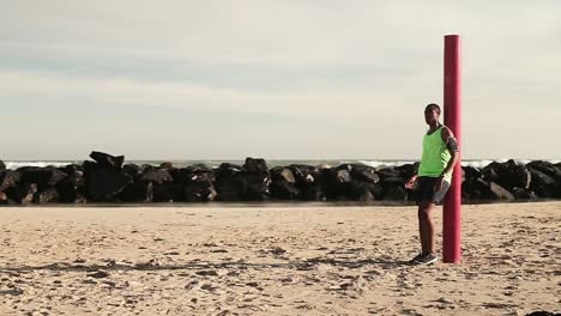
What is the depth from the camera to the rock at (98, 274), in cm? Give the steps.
Opposite edges: (87, 275), (109, 274)
True span parallel to the image plane ≈ 21.2 cm
Apparent span = sqrt((109 - 87)^2 + (275 - 274)^2) = 22 px
Focal length ≈ 710 px
Distance = focal length * true span / apparent span = 710 * 21.2 / 22 = 684.2 cm
